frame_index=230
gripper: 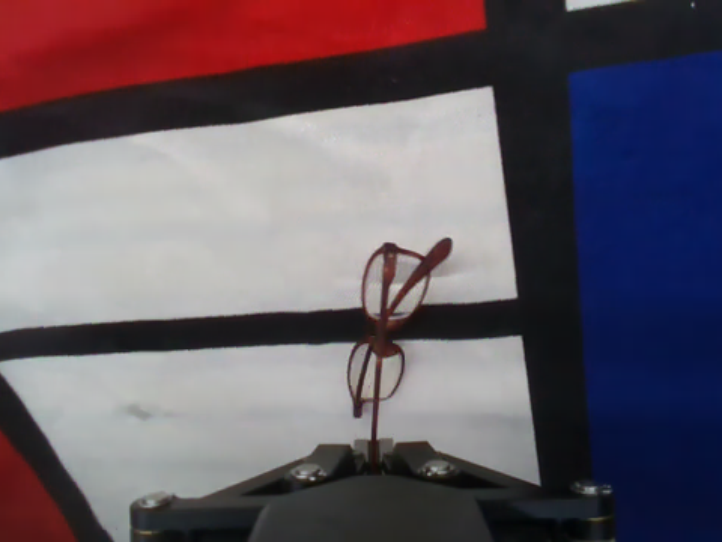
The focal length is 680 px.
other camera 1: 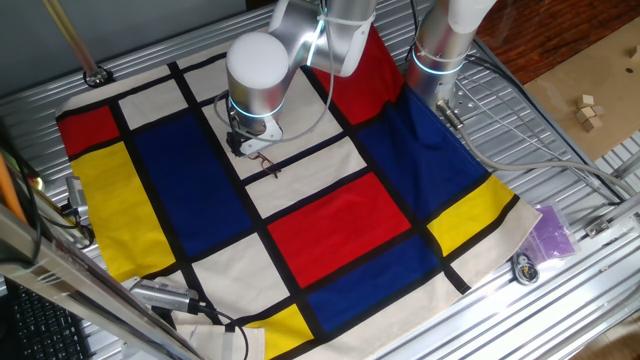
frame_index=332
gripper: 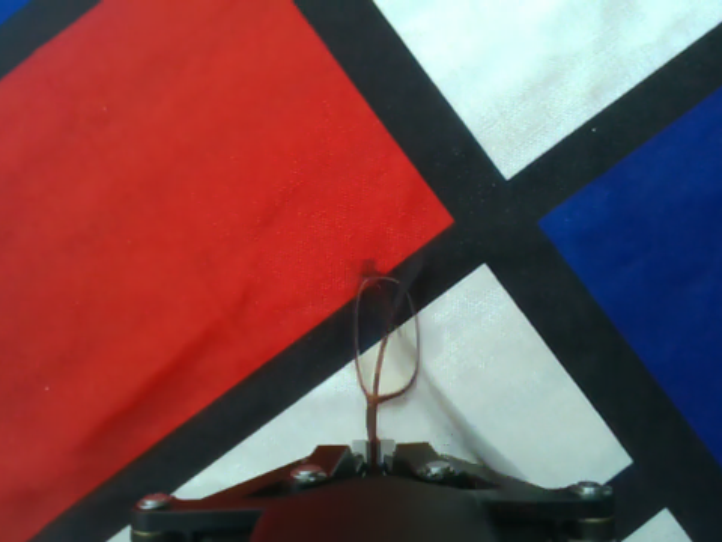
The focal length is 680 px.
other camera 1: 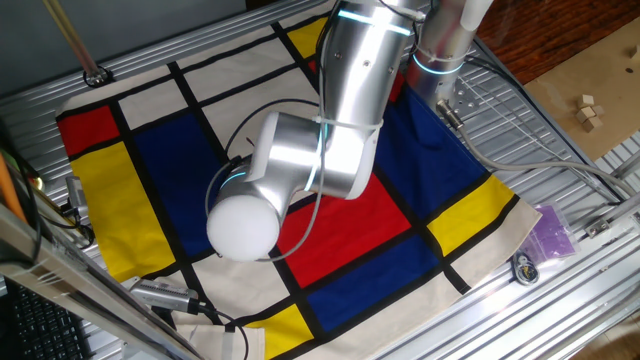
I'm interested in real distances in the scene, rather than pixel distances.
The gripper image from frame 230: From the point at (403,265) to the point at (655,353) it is 11.8 cm.
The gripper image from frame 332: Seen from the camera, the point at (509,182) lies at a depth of 27.6 cm.
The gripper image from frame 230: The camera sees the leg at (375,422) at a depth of 35.8 cm.
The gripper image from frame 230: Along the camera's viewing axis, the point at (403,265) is 29.9 cm out.
